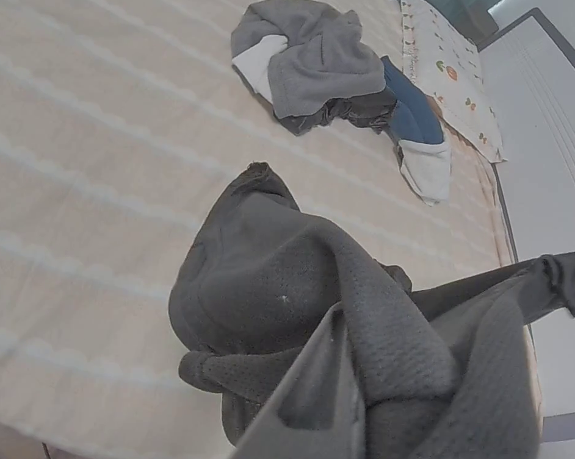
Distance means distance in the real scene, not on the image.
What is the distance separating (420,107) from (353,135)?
0.146 meters

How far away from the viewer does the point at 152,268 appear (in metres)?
0.306

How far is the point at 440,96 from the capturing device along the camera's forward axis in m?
0.731

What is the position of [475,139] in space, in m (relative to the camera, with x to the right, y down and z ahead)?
(0.563, -0.252, 0.811)

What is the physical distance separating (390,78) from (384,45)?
32.9 centimetres

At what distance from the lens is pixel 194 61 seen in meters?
0.392

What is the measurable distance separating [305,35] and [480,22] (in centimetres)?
125.6

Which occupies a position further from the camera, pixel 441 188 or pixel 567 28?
pixel 567 28

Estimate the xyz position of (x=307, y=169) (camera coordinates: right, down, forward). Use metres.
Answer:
(0.027, -0.086, 0.453)

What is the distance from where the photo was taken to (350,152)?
52.1 centimetres

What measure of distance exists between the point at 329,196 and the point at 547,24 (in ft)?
3.924

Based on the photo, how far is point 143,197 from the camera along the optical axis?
31.9cm

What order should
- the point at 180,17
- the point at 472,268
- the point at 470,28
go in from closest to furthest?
the point at 180,17 < the point at 472,268 < the point at 470,28

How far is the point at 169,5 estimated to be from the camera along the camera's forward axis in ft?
1.277

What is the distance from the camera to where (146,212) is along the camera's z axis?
0.318 meters

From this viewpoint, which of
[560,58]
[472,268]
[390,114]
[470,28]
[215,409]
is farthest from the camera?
[470,28]

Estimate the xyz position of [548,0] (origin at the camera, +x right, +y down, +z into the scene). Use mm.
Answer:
(1088, -931, 796)

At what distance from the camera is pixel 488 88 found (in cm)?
95.7

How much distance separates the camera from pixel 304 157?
18.01 inches

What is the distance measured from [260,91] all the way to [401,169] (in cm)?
32.3

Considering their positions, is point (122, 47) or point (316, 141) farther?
point (316, 141)

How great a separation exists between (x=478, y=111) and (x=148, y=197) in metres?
0.886
